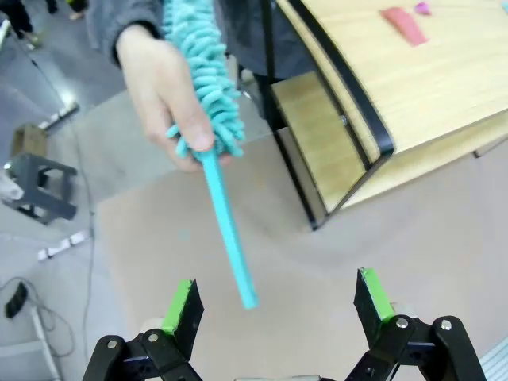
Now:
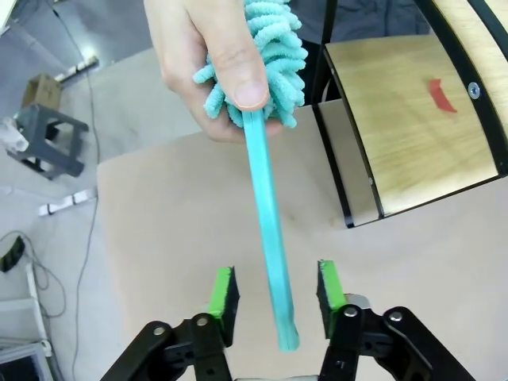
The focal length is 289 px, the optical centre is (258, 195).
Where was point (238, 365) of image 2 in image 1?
[238, 362]
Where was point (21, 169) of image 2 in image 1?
[17, 217]
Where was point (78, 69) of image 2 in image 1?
[60, 116]
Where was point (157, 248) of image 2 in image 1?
[156, 269]
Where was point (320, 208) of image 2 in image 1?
[288, 218]
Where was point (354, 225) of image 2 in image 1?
[317, 228]
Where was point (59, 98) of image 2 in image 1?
[45, 146]
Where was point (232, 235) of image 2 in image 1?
[218, 250]
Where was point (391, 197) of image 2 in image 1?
[334, 199]
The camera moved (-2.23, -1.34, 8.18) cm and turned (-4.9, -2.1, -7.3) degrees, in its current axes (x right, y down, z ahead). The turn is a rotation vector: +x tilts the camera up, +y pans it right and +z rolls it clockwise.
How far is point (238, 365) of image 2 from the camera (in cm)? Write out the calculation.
Same point in image 1: (238, 362)
Lens distortion: too large to triangulate
Depth ≈ 39.1 cm
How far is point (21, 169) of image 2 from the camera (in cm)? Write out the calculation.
Same point in image 1: (17, 217)
Lens distortion: too large to triangulate
Depth ≈ 154.8 cm
